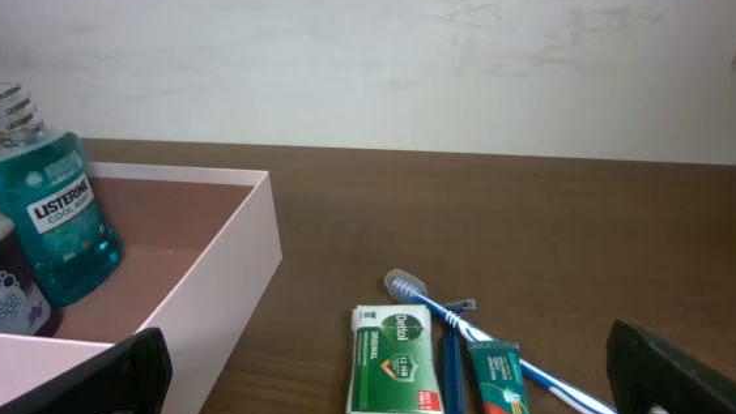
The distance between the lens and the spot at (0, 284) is 28.5 cm.
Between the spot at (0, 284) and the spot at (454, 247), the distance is 35.6 cm.
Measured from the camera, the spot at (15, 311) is 29.5 cm away.
